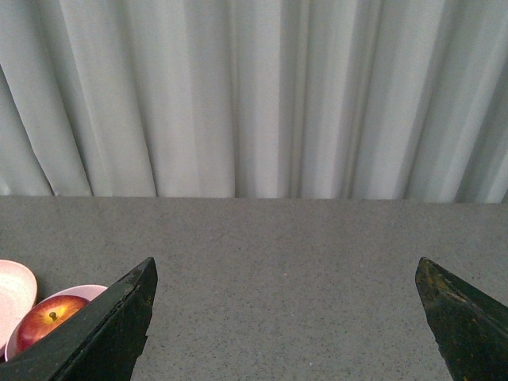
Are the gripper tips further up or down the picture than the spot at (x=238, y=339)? up
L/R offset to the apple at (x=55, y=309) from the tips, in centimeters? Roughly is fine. left: 23cm
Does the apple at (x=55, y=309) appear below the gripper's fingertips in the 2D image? yes
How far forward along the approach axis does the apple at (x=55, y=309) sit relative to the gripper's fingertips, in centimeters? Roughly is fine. 16cm
